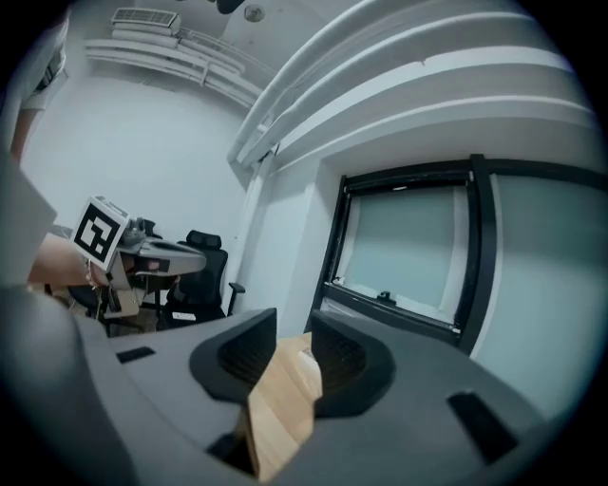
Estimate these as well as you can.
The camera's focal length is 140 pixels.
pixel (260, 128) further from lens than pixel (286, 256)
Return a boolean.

true

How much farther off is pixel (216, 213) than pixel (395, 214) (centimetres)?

66.7

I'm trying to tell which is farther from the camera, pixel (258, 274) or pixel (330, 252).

pixel (258, 274)

